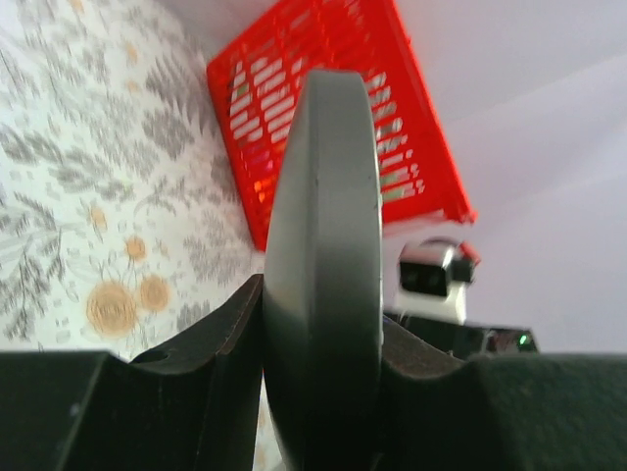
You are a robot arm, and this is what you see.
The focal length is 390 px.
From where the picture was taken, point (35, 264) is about 23 centimeters away.
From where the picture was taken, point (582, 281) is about 78 centimeters away.
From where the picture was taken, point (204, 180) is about 42 centimeters away.
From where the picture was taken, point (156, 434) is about 3 centimeters away.
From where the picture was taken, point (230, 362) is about 7 centimeters away.
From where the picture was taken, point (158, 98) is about 39 centimeters away.
